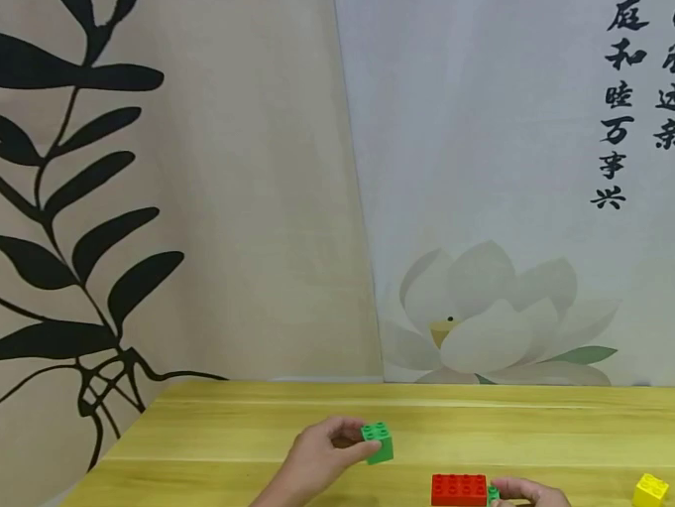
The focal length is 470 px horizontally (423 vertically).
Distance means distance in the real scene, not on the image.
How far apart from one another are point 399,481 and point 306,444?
20.9 centimetres

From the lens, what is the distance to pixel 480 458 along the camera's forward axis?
67.3 centimetres

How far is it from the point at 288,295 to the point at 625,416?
600 mm

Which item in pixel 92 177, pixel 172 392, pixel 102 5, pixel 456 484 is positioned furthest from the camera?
pixel 172 392

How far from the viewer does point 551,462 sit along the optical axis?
0.645 metres

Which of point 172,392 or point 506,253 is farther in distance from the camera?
point 172,392

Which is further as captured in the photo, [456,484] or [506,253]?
[506,253]

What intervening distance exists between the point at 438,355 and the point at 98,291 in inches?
20.69

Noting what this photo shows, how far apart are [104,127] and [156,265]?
0.230 meters

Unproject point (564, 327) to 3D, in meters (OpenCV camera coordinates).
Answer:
(0.381, 0.139, 0.741)

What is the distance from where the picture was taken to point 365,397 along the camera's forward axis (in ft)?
2.716

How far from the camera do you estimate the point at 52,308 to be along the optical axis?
0.687 metres

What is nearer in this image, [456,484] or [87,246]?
[456,484]

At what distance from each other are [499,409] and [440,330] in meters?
0.176

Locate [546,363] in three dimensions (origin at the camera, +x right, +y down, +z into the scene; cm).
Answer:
(36.7, 21.7, 78.3)

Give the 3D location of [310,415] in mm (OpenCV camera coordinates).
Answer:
(-39, 291, 803)

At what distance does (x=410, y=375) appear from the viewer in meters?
0.848

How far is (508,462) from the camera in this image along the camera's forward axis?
0.659 metres

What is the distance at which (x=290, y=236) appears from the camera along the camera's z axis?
75.4 cm

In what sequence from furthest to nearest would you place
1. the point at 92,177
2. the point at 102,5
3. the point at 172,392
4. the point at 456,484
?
the point at 172,392
the point at 92,177
the point at 102,5
the point at 456,484

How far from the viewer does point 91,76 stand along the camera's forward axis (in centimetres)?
67.7

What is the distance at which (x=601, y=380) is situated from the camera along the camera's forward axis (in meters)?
0.779

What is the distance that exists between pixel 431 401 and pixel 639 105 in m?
0.602
